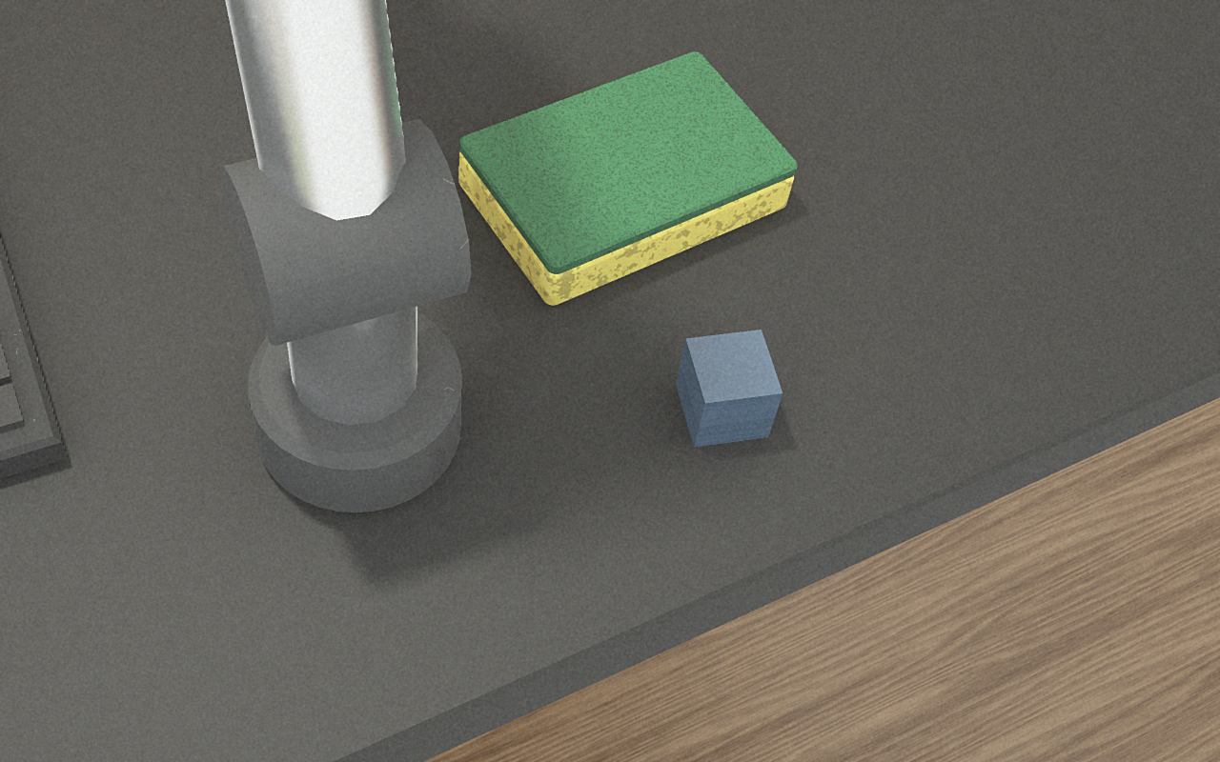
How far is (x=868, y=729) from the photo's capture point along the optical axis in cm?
150.2

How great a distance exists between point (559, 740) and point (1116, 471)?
2.326 feet

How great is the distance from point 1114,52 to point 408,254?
400mm

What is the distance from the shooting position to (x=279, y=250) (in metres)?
0.41

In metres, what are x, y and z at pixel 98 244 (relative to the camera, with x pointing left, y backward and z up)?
(0.191, -0.567, 0.051)

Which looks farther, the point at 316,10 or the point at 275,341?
the point at 275,341

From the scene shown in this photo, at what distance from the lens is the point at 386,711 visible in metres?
0.47

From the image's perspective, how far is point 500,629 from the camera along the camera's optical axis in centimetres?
49.3

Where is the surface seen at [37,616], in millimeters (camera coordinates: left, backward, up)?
(181, -480, -74)

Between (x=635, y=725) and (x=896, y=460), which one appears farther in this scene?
(x=635, y=725)

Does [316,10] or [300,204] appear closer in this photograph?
[316,10]

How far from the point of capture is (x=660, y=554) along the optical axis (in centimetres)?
51.4

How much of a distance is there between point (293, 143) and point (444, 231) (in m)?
0.05

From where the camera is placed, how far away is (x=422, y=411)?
49.6 cm

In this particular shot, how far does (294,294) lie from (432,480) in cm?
11.6

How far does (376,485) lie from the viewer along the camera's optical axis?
1.626 ft

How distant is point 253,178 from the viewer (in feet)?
1.37
